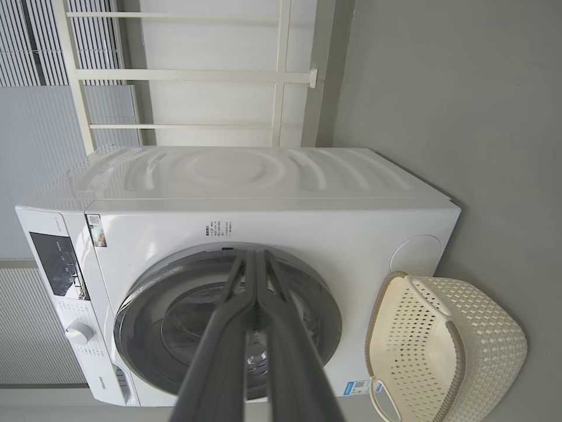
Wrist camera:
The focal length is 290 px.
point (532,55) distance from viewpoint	41.8 cm.
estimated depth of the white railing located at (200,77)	99.7 cm.
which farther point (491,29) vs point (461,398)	Point (491,29).
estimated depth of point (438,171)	61.4 cm.
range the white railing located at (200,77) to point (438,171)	81.5 cm.
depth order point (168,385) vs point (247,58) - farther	Point (247,58).
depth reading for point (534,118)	42.1 cm.
